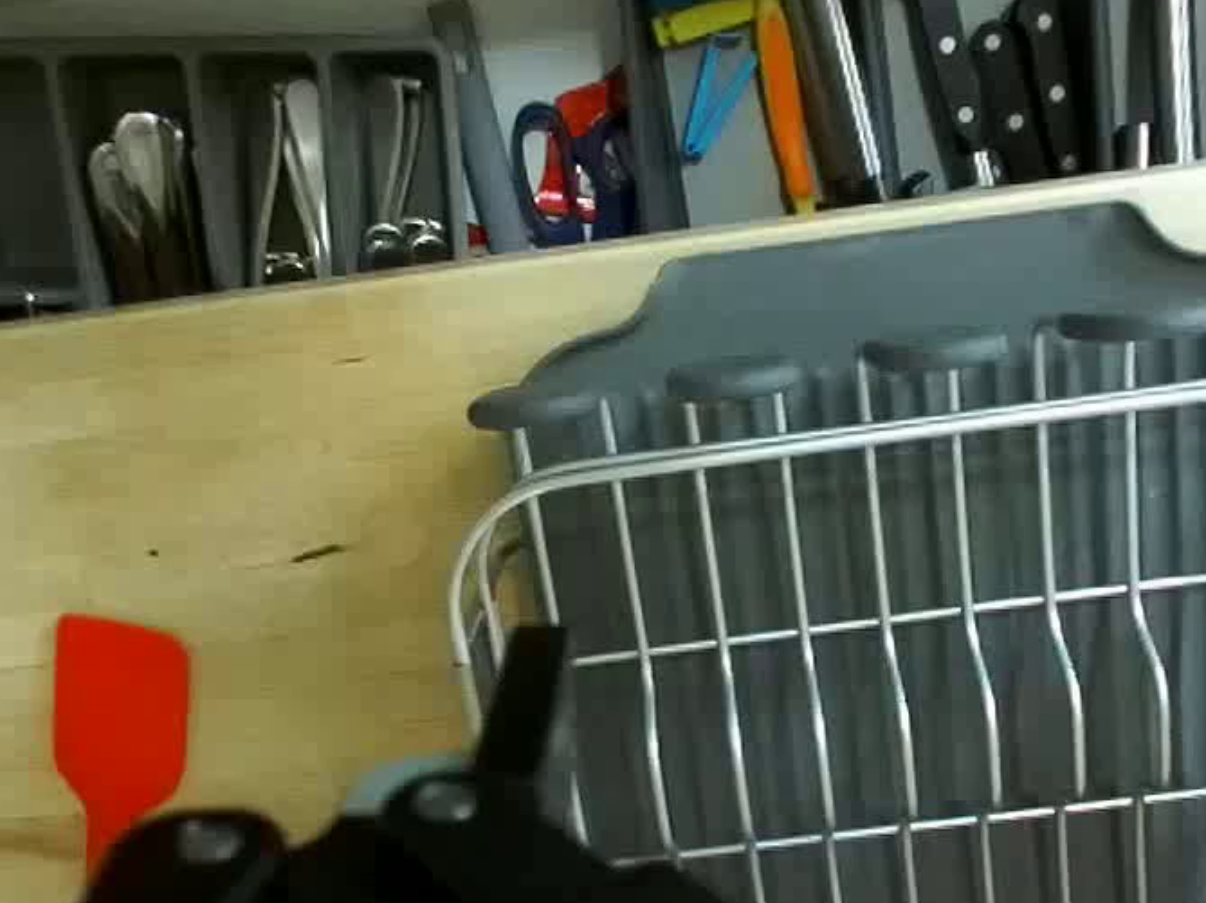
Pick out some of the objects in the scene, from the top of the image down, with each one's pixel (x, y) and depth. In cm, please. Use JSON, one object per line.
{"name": "black handled knife", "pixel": [1012, 130], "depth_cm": 63.3}
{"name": "silver spoon", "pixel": [303, 132], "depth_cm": 65.4}
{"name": "red spatula", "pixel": [121, 689], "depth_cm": 55.5}

